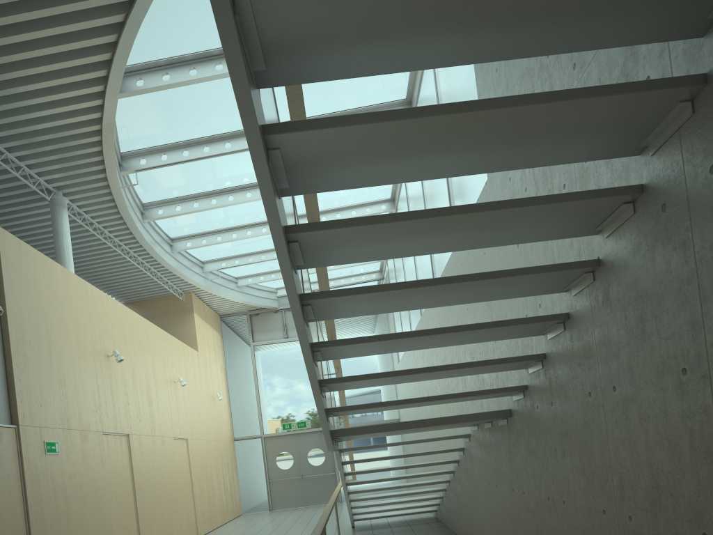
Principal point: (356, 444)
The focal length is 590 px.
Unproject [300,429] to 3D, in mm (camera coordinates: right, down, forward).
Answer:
(-1587, -430, 16747)

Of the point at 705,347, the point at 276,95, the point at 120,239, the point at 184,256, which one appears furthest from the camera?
the point at 184,256

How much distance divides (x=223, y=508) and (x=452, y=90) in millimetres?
10874

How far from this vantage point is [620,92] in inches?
78.6

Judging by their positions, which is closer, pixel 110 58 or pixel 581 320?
pixel 581 320

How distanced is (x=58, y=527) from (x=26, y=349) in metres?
1.97

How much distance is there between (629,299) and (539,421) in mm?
1590

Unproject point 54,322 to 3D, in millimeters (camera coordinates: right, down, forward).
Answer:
(-3583, -1453, 7022)

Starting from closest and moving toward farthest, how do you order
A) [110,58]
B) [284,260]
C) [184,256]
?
[284,260]
[110,58]
[184,256]

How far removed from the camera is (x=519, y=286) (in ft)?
10.4

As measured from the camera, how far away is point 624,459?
2951 millimetres

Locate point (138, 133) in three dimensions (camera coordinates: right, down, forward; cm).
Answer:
(-287, -409, 777)

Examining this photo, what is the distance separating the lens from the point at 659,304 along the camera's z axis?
2462 millimetres

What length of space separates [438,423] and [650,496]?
234 centimetres

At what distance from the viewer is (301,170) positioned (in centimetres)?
226

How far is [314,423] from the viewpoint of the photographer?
16.8 metres

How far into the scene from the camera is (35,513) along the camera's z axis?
614cm

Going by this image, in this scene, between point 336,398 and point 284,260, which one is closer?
point 284,260

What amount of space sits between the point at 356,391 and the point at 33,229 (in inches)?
369

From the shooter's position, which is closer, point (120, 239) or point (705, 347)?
point (705, 347)

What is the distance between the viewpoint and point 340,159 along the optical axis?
7.26ft

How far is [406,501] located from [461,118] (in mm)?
7912

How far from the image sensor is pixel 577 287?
3.26 m
